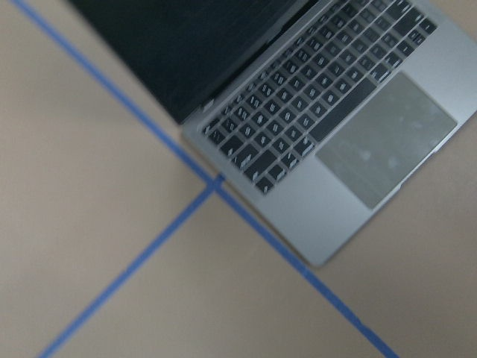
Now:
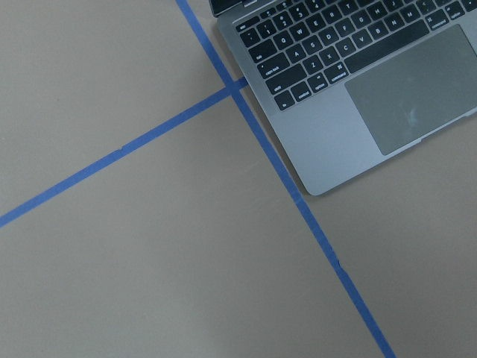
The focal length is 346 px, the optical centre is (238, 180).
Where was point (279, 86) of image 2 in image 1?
[257, 172]
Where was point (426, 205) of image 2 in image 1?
[424, 243]
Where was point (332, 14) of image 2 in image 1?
[285, 94]
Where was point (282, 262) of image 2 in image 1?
[307, 336]
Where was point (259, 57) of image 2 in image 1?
[231, 151]
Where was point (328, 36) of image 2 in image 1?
[287, 116]
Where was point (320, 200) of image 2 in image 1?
[325, 266]
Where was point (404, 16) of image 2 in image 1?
[350, 77]
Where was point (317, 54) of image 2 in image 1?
[282, 134]
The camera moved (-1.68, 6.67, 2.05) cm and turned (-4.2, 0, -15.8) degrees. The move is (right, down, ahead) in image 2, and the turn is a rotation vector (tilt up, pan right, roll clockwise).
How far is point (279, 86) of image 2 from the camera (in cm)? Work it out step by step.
Match in image 1: (257, 172)
Lens distortion: small
Without the rotation = (257, 172) rotated by (4.2, 0, 15.8) degrees = (262, 152)
Shift in y = 152 - 86 = 66 px
Pixels from centre = 152 - 180 = -28 px
Depth = (focal length * move down - pixels from centre * move ahead) / shift = (346 * 6.67 - (-28) * 2.05) / 66 = (2307.82 - (-57.4)) / 66 = 2365.22 / 66 = 35.8 cm
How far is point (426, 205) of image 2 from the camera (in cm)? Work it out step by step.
Match in image 1: (424, 243)
Lens distortion: small
Without the rotation = (424, 243) rotated by (4.2, 0, 15.8) degrees = (401, 265)
Shift in y = 265 - 205 = 60 px
Pixels from centre = 265 - 180 = 85 px
Depth = (focal length * move down - pixels from centre * move ahead) / shift = (346 * 6.67 - 85 * 2.05) / 60 = (2307.82 - 174.25) / 60 = 2133.57 / 60 = 35.6 cm
